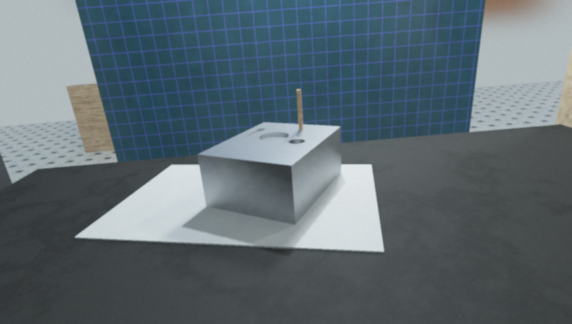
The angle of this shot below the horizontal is 20 deg.
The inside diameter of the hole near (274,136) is 4.1 cm.
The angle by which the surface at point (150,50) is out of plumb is 0 deg.
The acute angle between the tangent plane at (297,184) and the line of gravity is 0 deg.
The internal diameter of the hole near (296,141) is 2.1 cm.
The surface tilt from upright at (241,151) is 90 deg.
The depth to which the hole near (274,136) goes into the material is 0.6 cm.
